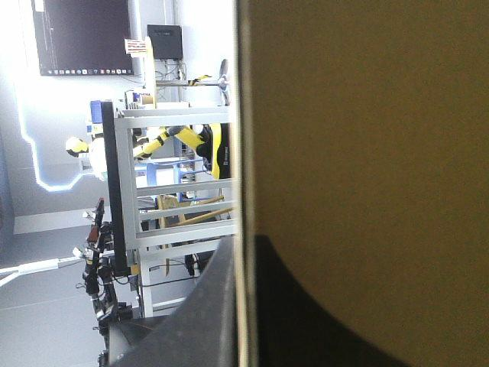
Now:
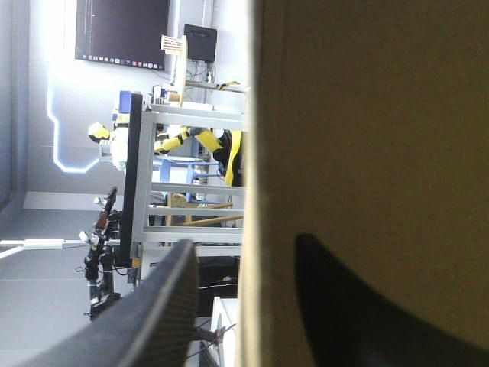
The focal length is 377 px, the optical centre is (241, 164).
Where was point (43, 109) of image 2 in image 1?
[16, 131]
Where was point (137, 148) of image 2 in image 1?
[115, 157]
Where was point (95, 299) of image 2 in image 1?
[101, 312]
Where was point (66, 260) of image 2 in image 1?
[63, 279]
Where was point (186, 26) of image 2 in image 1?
[148, 26]
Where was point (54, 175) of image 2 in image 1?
[39, 196]
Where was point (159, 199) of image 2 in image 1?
[149, 203]
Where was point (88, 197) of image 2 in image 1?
[76, 213]
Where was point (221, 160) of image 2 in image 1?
[205, 155]
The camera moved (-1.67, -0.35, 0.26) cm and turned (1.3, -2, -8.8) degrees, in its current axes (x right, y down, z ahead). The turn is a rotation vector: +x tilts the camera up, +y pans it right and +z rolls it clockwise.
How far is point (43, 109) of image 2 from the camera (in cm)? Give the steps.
Match in image 1: (16, 131)
Lens distortion: small
Without the rotation = (16, 131) rotated by (-1.3, 2, 8.8) degrees = (41, 108)
Parallax in x = 41 - 43 = -2 px, too small to triangulate
Depth ~ 501.8 cm
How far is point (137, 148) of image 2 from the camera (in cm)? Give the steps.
Match in image 1: (115, 157)
Lens distortion: small
Without the rotation = (115, 157) rotated by (-1.3, 2, 8.8) degrees = (131, 148)
Parallax in x = 131 - 137 = -6 px, too small to triangulate
Depth ~ 163.8 cm
